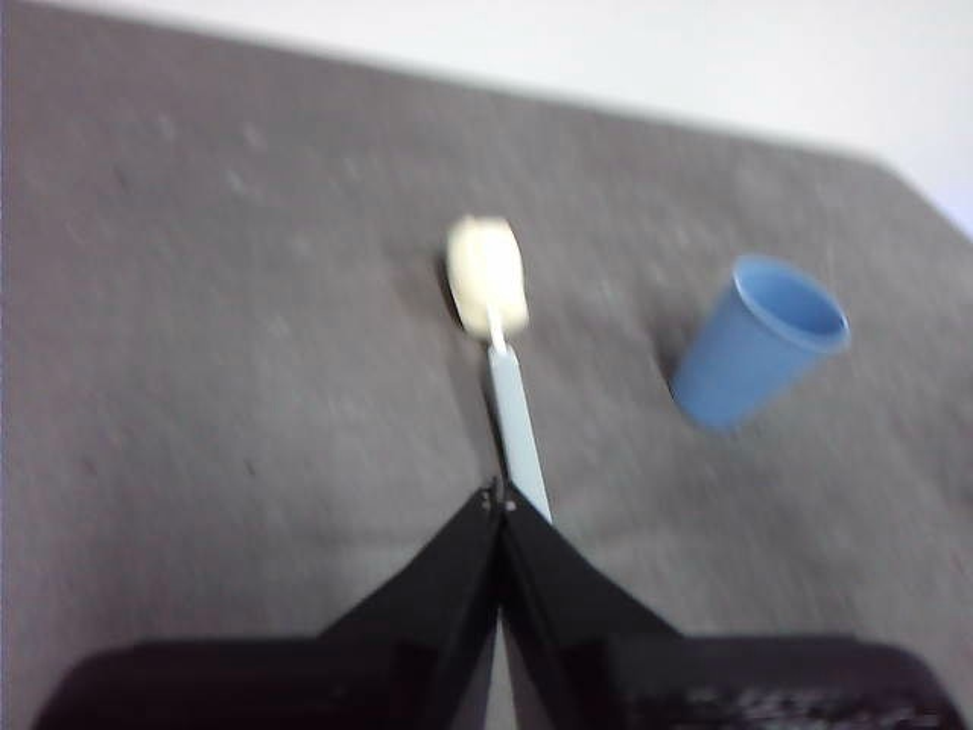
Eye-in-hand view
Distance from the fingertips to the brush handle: 26 cm.
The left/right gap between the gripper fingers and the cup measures 15 cm to the right.
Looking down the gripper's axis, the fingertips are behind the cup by 32 cm.
